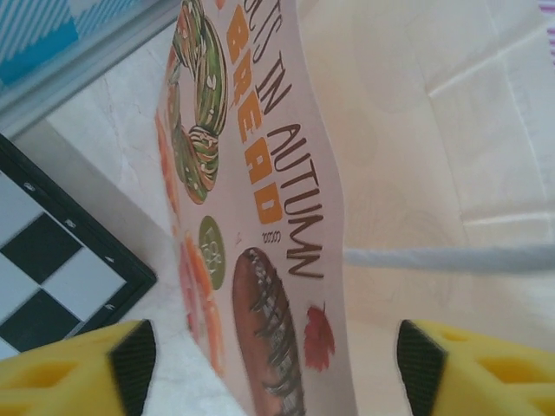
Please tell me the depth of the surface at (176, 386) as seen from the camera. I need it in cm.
~31 cm.
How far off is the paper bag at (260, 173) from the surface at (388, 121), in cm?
~36 cm.
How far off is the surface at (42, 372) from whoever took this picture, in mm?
~71 mm.
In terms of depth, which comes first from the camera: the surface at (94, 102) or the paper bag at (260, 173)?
The paper bag at (260, 173).
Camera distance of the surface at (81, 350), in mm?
~73 mm.
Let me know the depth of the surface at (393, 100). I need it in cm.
~43 cm.
